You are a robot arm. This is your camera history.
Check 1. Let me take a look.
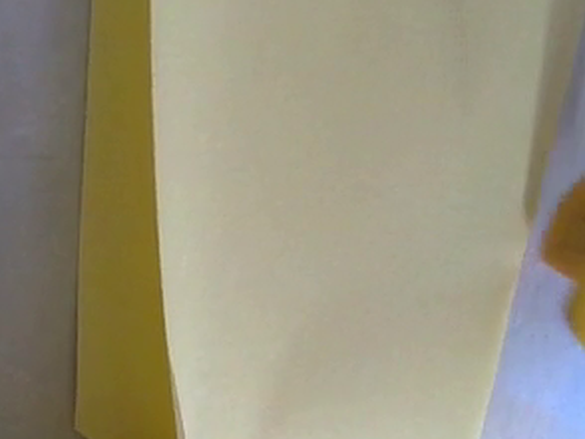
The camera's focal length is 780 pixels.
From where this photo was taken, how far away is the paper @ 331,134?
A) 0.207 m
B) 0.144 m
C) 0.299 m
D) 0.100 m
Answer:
D)
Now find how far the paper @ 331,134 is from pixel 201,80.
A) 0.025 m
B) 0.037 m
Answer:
A)
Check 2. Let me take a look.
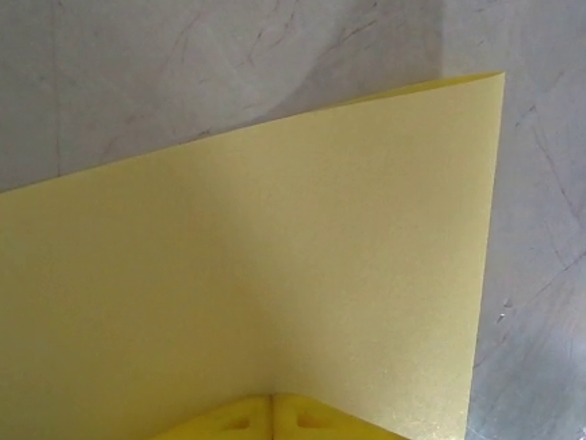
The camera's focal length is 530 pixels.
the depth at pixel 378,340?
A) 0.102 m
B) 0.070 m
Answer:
A)
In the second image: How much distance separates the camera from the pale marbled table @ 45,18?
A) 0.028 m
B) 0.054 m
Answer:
B)
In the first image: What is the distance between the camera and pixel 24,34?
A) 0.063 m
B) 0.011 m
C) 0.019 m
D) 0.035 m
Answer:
A)
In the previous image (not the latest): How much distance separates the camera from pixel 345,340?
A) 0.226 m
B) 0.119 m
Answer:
B)
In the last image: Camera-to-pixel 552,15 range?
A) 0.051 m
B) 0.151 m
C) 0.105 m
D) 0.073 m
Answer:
C)
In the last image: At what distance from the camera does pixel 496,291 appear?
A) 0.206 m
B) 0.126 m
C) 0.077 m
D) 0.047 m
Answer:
B)
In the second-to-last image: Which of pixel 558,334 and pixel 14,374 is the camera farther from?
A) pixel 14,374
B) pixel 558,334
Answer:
B)
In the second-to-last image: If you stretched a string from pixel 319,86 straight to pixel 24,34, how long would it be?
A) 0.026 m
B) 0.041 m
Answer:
B)
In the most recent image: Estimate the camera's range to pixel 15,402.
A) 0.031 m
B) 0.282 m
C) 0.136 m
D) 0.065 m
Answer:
D)
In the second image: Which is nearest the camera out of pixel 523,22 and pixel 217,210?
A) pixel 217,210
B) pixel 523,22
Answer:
A)
